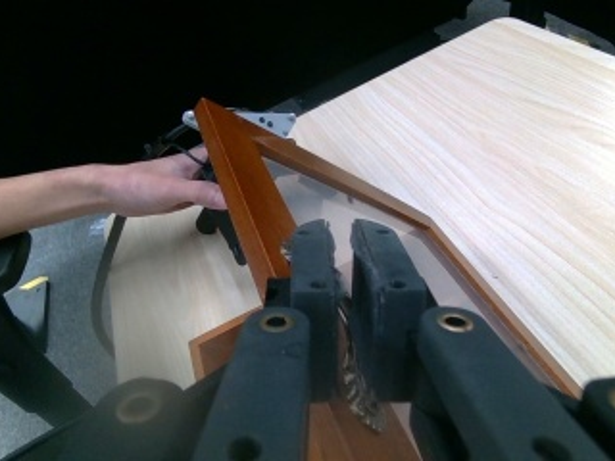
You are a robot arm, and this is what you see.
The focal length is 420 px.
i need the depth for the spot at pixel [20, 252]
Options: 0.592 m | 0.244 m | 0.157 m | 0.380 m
0.380 m
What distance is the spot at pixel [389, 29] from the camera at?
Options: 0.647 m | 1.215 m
1.215 m
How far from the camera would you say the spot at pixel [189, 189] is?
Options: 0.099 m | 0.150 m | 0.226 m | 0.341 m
0.341 m
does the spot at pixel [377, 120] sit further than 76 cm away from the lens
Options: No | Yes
No
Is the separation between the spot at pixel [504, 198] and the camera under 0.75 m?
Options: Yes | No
Yes
